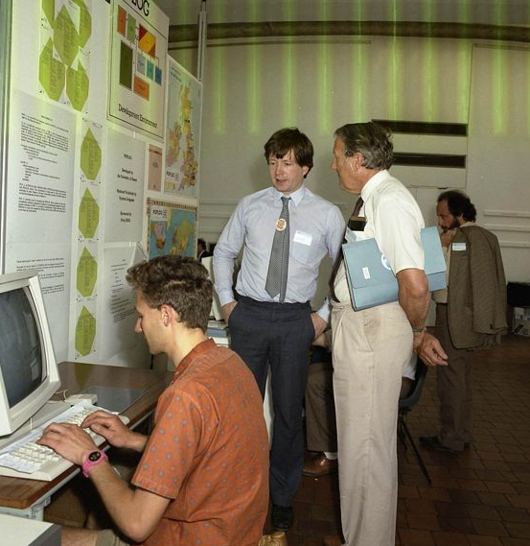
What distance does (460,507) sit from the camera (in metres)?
2.91

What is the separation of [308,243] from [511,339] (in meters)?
6.42

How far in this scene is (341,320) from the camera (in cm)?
209

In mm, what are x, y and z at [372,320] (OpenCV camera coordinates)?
(375, 168, 2027)

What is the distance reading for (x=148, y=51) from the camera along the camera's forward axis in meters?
3.04

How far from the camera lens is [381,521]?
205cm

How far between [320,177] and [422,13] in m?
2.57

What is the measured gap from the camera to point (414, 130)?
8.70 meters

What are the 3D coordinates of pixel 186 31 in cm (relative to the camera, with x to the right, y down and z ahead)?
(-113, -348, 831)

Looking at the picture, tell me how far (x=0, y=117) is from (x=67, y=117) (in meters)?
0.43

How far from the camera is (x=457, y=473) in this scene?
10.9ft

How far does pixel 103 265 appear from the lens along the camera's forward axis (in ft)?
9.01

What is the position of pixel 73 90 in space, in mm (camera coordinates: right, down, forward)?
(-786, -747, 2364)

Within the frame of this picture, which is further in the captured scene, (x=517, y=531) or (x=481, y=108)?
(x=481, y=108)

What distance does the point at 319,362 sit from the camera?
3.55 metres

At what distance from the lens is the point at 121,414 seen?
1.79m

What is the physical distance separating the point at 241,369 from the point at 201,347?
0.35 feet

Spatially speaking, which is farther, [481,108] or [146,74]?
[481,108]

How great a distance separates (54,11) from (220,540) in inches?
76.7

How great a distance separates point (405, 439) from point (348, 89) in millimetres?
6272

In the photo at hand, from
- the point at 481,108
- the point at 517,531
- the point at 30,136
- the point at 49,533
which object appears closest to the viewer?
the point at 49,533

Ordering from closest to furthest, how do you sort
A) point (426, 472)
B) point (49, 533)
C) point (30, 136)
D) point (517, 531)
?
point (49, 533)
point (30, 136)
point (517, 531)
point (426, 472)

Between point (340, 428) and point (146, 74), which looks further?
point (146, 74)
